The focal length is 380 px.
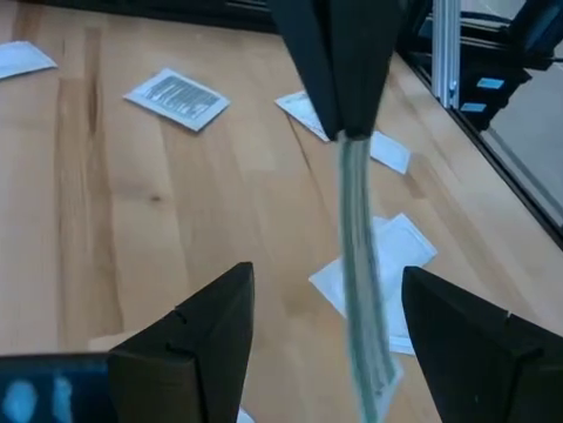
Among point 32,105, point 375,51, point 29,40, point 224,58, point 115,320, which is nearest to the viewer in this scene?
point 375,51

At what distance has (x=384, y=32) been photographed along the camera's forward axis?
8.3 centimetres

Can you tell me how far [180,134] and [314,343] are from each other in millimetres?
156

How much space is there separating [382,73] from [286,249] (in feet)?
0.455

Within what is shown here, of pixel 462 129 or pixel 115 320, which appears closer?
pixel 115 320

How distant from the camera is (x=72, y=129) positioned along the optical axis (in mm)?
229

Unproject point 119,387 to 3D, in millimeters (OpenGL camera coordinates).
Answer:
(-17, -18, -40)

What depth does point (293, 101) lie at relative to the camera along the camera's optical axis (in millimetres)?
309

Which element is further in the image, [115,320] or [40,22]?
[40,22]

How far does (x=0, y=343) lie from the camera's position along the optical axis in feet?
0.489

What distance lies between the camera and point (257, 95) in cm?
30.3

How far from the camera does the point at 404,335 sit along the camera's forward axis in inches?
7.71

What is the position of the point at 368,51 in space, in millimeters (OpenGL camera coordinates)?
(19, 35, -81)

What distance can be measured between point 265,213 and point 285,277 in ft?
0.145

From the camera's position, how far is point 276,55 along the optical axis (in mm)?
352

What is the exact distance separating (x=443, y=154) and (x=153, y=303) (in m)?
0.262

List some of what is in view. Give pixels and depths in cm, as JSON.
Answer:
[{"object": "narrow greenish-white strip packet", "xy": [360, 264], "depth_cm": 9.5}]

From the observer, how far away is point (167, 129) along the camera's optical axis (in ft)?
0.822
